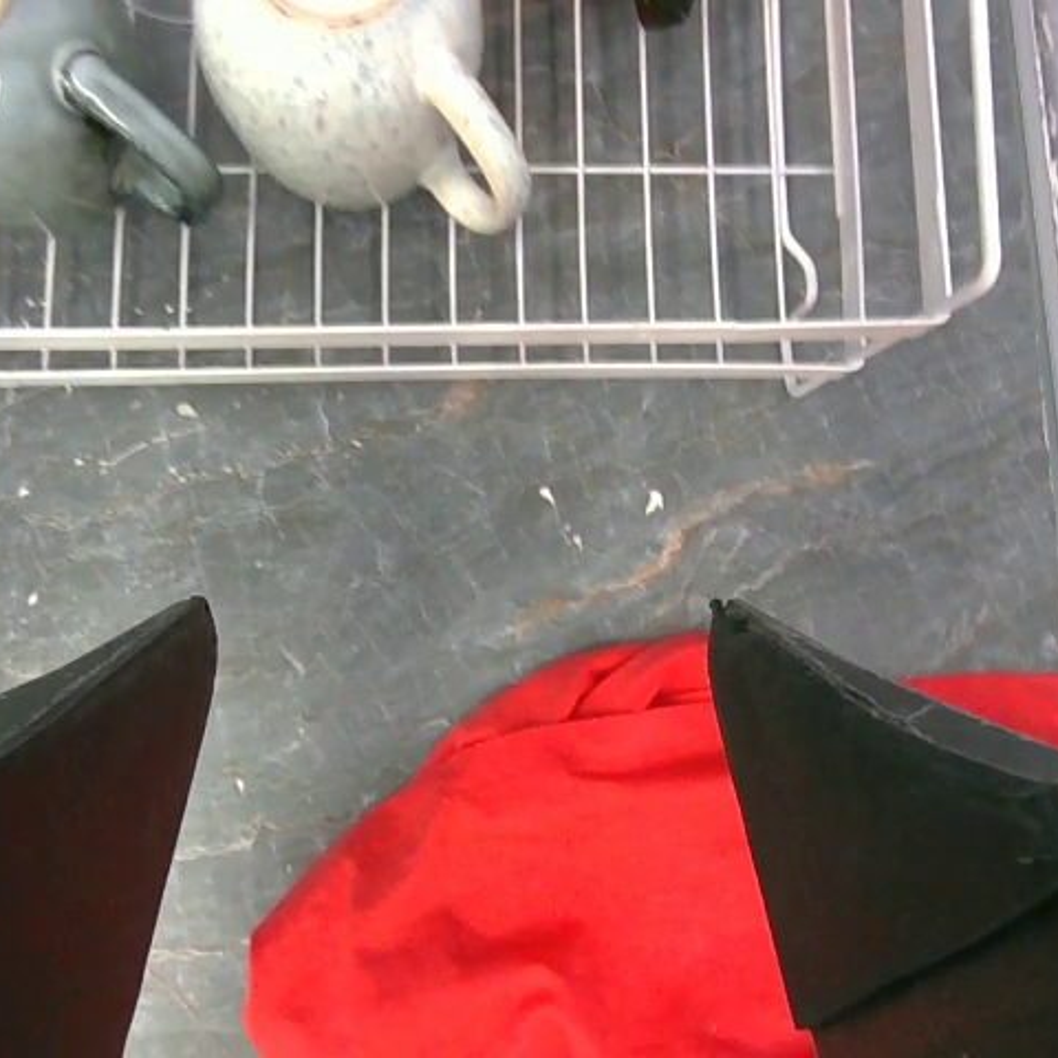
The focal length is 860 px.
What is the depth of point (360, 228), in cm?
38.7
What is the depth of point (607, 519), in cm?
37.8
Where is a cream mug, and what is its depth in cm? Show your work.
Location: (353, 100)
Opposite edges: (225, 116), (499, 116)
Size in pixels = 499 - 225 = 274 px
True size ~ 9.0 cm
Distance from the camera = focal length * true size / size in pixels = 860 * 9.0 / 274 = 28.2 cm
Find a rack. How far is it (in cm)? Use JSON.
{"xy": [765, 181], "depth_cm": 39.7}
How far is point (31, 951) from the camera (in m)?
0.09
